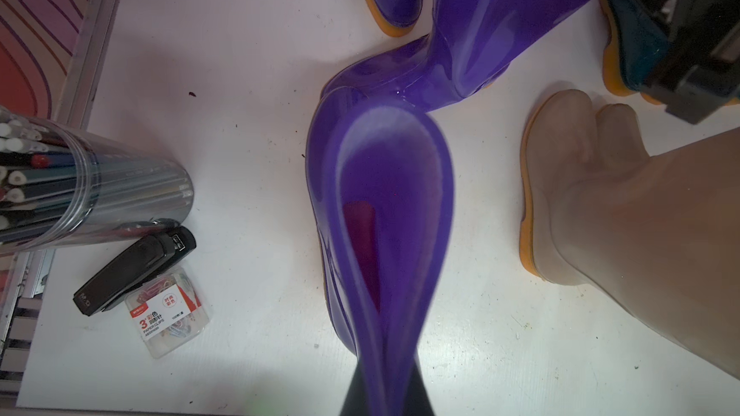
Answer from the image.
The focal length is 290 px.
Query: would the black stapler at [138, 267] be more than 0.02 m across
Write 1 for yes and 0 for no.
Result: 1
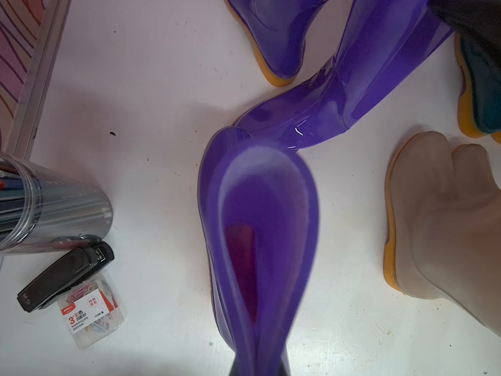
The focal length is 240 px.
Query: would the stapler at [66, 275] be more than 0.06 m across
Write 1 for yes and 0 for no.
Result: 0
